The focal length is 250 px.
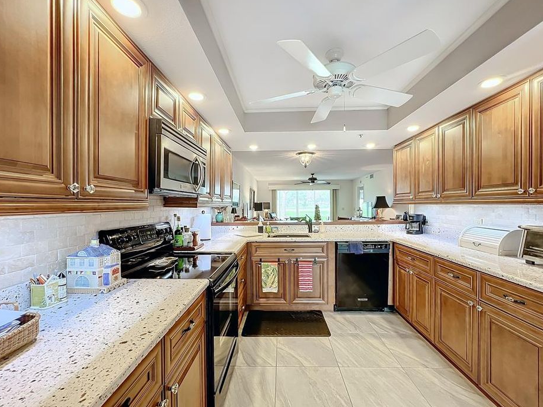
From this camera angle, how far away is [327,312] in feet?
9.91

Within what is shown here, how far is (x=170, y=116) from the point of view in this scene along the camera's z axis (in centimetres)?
180

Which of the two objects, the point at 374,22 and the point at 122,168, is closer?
the point at 122,168

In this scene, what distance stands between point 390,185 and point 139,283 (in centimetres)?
634

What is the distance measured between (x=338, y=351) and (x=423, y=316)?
35.5 inches

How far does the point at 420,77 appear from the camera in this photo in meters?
2.26

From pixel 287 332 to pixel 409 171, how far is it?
8.15ft

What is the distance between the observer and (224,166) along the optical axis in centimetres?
341

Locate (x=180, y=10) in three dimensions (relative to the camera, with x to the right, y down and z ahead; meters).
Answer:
(-0.43, -0.92, 1.20)

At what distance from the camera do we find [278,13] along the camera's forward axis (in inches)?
61.2

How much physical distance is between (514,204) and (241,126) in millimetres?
2635

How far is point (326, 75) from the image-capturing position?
1681 mm

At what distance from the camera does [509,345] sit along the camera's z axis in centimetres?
147

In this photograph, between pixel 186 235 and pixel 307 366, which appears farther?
pixel 186 235

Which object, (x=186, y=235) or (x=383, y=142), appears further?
(x=383, y=142)

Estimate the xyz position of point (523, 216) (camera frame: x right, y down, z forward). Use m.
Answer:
(2.15, 0.11, 2.09)

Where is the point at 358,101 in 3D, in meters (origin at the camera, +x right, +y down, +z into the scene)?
(0.97, -1.13, 2.76)

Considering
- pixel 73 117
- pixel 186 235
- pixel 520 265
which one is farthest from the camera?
pixel 186 235

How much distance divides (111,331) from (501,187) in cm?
264

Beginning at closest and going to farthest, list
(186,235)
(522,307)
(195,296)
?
(195,296), (522,307), (186,235)

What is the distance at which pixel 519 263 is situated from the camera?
5.59 ft

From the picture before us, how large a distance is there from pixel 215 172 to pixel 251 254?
3.53 ft

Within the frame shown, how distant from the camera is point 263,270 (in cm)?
301
